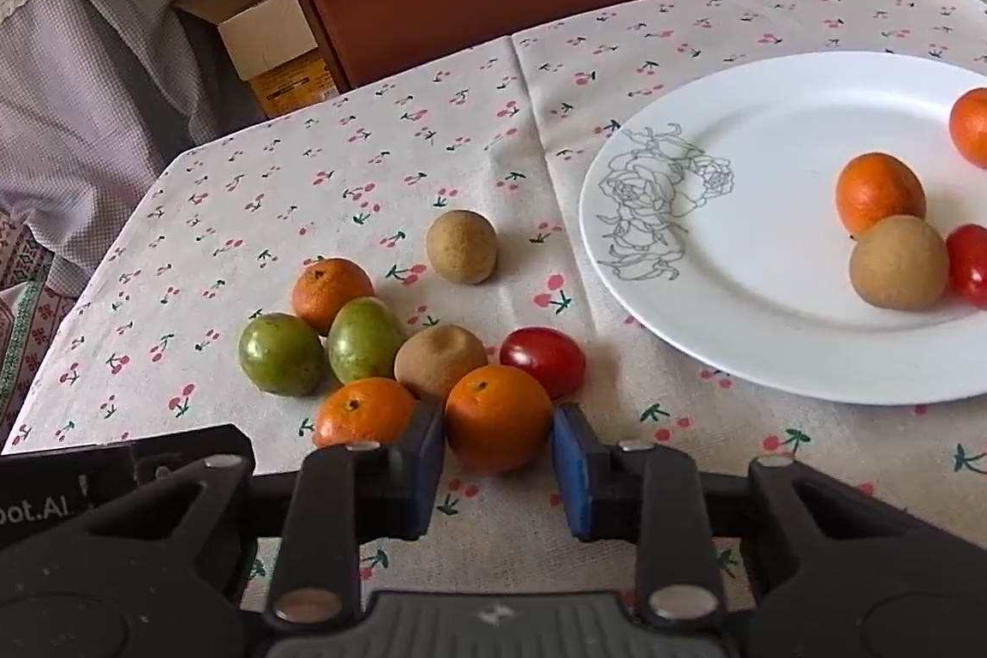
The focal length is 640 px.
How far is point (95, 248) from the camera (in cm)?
51.9
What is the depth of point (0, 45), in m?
0.46
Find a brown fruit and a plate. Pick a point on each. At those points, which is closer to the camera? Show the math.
Brown fruit: at (438, 361), depth ≈ 18.3 cm
Plate: at (776, 342), depth ≈ 15.9 cm
Compare the depths: 15.9 < 18.3
Closer: plate
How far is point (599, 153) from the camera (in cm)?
25.3
